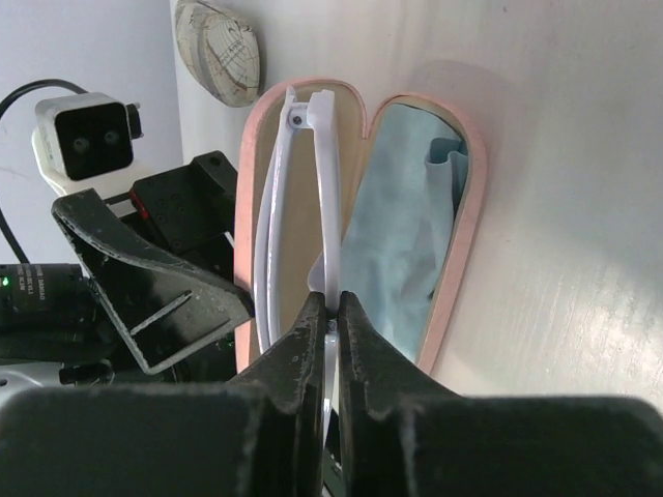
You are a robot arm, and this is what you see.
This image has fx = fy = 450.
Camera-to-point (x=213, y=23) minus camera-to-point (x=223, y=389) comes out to two hundred seventy-six millimetres.
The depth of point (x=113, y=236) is two hundred twenty-two millimetres.
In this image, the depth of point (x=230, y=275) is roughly two hundred ninety millimetres.
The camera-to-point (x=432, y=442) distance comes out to thirty-one millimetres.
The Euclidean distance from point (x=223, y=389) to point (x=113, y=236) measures two hundred thirteen millimetres.
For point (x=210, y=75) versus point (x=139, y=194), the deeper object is point (x=210, y=75).
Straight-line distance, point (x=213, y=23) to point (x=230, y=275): one hundred seventy-seven millimetres.
